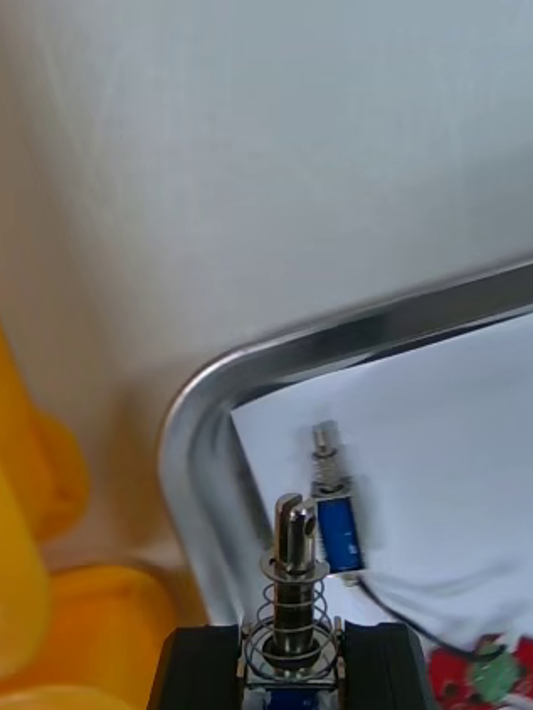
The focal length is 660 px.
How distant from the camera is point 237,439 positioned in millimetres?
225

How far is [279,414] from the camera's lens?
0.224 metres

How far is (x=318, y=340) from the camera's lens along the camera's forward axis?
0.617ft

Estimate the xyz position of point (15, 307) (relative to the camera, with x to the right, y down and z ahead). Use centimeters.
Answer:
(-8.1, -1.6, 21.7)

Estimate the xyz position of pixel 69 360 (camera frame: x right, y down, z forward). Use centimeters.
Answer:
(-6.5, 0.2, 22.2)

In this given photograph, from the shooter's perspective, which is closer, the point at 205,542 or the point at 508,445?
the point at 205,542

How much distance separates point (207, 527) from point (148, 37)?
0.488ft

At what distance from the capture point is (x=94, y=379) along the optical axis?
22.4 centimetres

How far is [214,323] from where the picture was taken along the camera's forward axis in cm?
21.9

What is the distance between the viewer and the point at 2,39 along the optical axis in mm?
195

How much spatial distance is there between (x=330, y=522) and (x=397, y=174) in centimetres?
11.6

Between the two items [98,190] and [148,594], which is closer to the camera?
[98,190]

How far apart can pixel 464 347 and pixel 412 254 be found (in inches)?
1.42

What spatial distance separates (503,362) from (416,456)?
0.144 ft

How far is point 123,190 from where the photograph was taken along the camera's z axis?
0.207 meters

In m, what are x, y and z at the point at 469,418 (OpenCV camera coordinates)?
(0.070, 0.022, 0.226)

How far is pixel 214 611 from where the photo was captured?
213 mm

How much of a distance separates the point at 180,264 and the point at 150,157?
35 mm

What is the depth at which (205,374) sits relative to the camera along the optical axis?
0.629 ft

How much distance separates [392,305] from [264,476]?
0.080 meters
